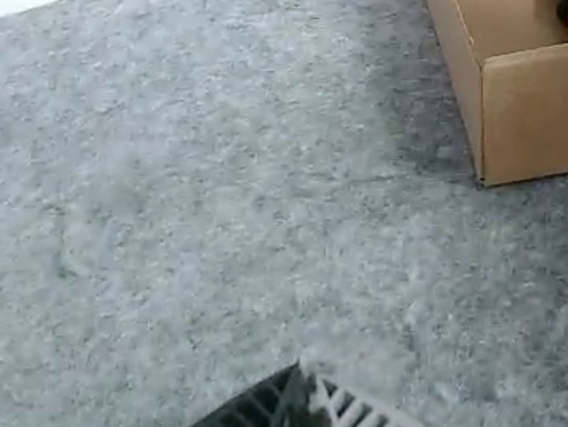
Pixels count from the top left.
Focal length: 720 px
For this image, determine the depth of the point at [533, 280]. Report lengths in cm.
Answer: The point at [533, 280] sits 22.4 cm from the camera.
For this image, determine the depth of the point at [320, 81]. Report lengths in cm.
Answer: The point at [320, 81] sits 32.8 cm from the camera.
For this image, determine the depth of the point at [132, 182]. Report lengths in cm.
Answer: The point at [132, 182] sits 30.9 cm from the camera.
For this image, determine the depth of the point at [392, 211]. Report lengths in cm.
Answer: The point at [392, 211] sits 26.1 cm from the camera.
